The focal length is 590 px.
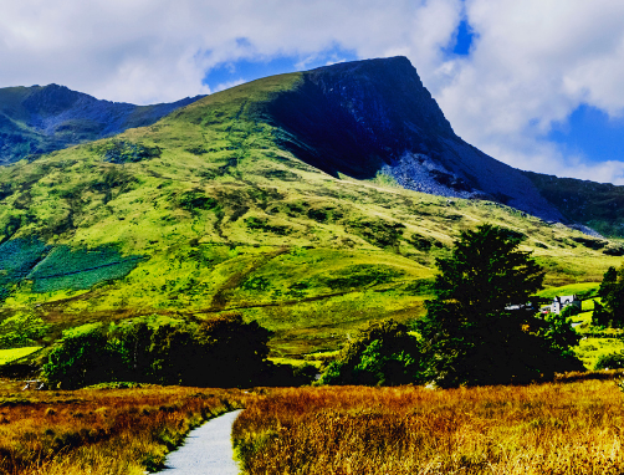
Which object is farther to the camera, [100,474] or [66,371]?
[66,371]

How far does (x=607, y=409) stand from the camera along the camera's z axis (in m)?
18.9

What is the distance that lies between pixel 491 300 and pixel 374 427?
21018mm

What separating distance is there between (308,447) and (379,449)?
1528 mm

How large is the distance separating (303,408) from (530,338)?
53.9 feet

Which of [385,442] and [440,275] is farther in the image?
[440,275]

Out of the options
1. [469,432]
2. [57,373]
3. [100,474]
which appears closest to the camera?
[100,474]

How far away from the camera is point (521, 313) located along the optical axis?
3493 centimetres

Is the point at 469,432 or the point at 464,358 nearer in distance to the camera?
the point at 469,432

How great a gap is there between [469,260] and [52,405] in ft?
89.0

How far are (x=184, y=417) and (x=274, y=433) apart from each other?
13973 mm

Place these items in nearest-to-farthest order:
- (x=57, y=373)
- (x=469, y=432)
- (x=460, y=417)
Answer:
(x=469, y=432), (x=460, y=417), (x=57, y=373)

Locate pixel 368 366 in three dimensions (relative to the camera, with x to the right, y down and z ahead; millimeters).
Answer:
(5754, 13783, 64486)

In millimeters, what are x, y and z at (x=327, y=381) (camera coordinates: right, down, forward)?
(1487, 16310, 67806)

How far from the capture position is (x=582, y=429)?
13859mm

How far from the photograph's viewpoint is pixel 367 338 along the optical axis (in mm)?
70193

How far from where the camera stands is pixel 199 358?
256 feet

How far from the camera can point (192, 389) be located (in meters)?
57.7

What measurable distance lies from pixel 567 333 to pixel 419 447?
55189 mm

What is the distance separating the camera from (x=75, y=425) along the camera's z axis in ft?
66.5

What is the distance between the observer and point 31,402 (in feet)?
136

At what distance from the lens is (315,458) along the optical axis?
34.4ft

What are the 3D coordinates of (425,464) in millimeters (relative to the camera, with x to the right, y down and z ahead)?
(1474, 3032, 8188)
